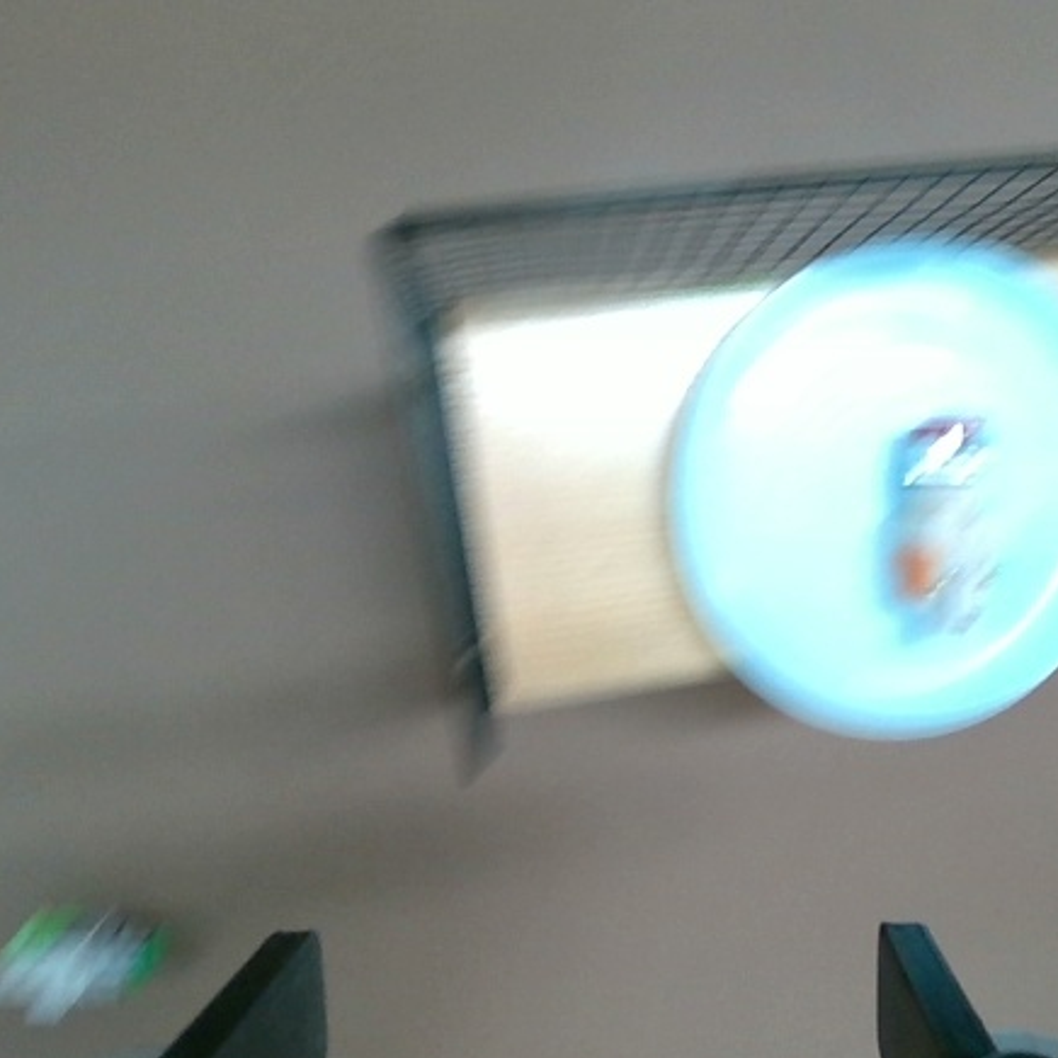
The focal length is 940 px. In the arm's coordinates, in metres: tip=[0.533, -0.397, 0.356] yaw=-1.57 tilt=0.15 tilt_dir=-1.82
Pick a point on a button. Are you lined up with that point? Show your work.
Button: pixel (935, 498)
Spot straight below the gripper: (559, 687)
Gap right in the image ≈ 0.148 m
Gap up in the image ≈ 0.071 m
Image right, in the arm's axes = (cos(yaw), sin(yaw)) = (cos(-1.57), sin(-1.57)) = (0.001, -1.000)
Image up, in the arm's axes = (-sin(yaw), cos(yaw)) = (1.000, 0.001)
Move = gap right × image right + gap up × image up = 0.148 × (0.001, -1.000) + 0.071 × (1.000, 0.001) = (0.071, -0.148) m
Goal = tip + move = (0.533, -0.397) + (0.071, -0.148) = (0.604, -0.545) m
Distance to move = √(0.071² + (-0.148)²) = 0.164 m
Lined up (within 0.02 m)? 0.164 ≥ 0.02, so no
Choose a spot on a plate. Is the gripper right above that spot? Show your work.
Plate: pixel (804, 610)
Spot straight below the gripper: (559, 687)
Gap right in the image ≈ 0.097 m
Gap up in the image ≈ 0.027 m
Image right, in the arm's axes = (cos(yaw), sin(yaw)) = (cos(-1.57), sin(-1.57)) = (0.001, -1.000)
Image up, in the arm's axes = (-sin(yaw), cos(yaw)) = (1.000, 0.001)
Move = gap right × image right + gap up × image up = 0.097 × (0.001, -1.000) + 0.027 × (1.000, 0.001) = (0.027, -0.097) m
Goal = tip + move = (0.533, -0.397) + (0.027, -0.097) = (0.560, -0.494) m
Distance to move = √(0.027² + (-0.097)²) = 0.101 m
Lined up (within 0.02 m)? 0.101 ≥ 0.02, so no
